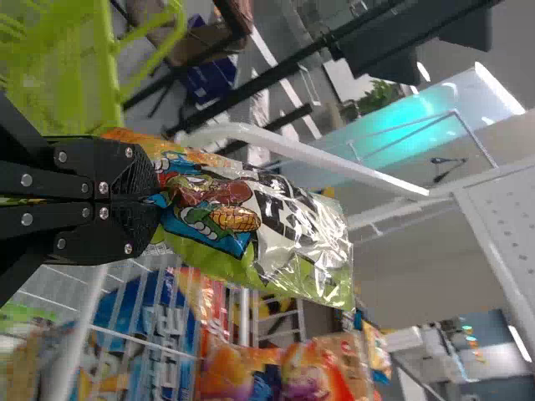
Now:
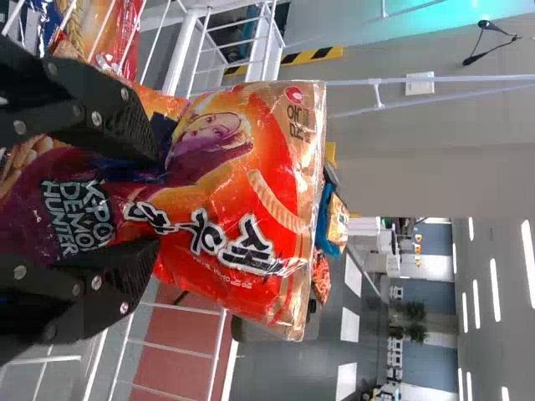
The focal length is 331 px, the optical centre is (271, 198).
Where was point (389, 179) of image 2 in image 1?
[409, 291]
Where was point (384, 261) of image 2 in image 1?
[442, 367]
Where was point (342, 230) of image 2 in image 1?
[382, 355]
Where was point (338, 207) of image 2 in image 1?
[370, 333]
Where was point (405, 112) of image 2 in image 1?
[401, 231]
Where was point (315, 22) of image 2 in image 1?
[304, 172]
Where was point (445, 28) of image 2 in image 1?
[409, 157]
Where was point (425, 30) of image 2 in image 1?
[394, 161]
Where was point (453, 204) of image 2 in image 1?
[479, 298]
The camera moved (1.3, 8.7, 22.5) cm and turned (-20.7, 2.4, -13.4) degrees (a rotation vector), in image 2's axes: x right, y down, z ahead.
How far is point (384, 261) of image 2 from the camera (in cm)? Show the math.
Same point in image 1: (442, 367)
Lens distortion: small
With the camera's turn undone = (442, 367) rotated by (20.7, -2.4, 13.4) degrees = (381, 262)
Disparity in x = 381 - 384 = -3 px, too small to triangulate
Estimated depth ≈ 746.4 cm
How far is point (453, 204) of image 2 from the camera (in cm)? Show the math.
Same point in image 1: (479, 298)
Lens distortion: small
With the camera's turn undone = (479, 298) rotated by (20.7, -2.4, 13.4) degrees = (435, 215)
Disparity in x = 435 - 453 = -18 px
Pixels from centre = 435 - 271 = 164 px
Depth = (focal length × move right - pixels from centre × move ahead) / disparity = (331 × 1.3 - 164 × 22.5) / (-18) = (430.3 - 3690) / (-18) = -3259.7 / (-18) = 181.1 cm
